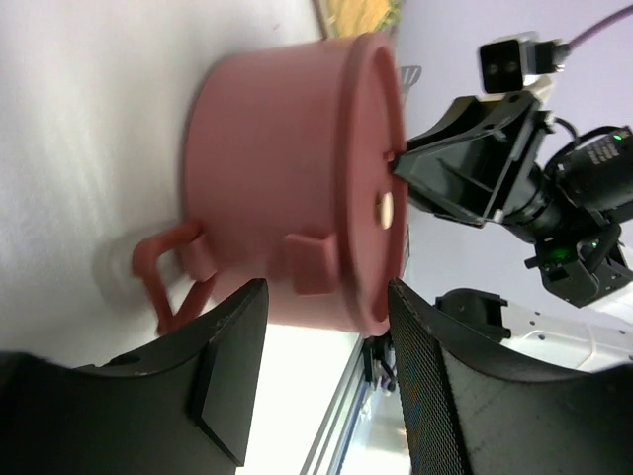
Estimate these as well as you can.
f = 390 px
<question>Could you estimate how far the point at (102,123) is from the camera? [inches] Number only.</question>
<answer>4.6</answer>
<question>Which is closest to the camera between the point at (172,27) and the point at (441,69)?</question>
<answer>point at (172,27)</answer>
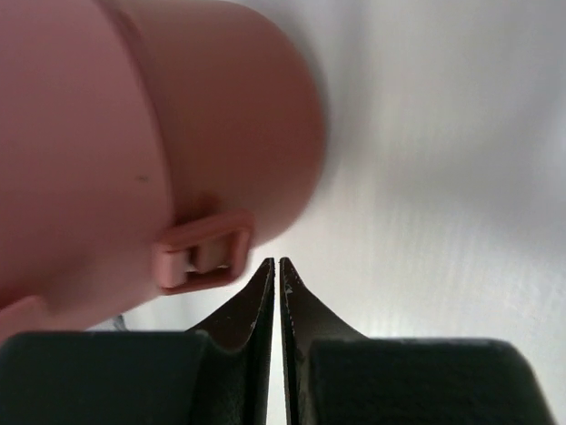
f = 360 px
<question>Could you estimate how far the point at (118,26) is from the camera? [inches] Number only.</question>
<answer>4.2</answer>
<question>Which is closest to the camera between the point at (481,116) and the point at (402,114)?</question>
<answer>point at (481,116)</answer>
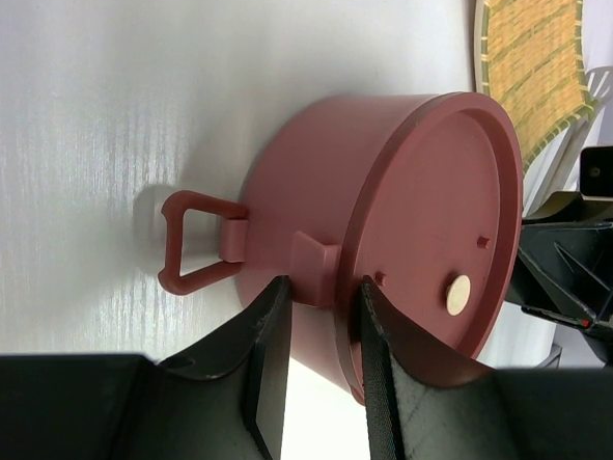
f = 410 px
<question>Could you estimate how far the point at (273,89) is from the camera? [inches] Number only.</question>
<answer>7.0</answer>
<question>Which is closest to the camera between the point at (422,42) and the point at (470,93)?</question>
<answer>point at (470,93)</answer>
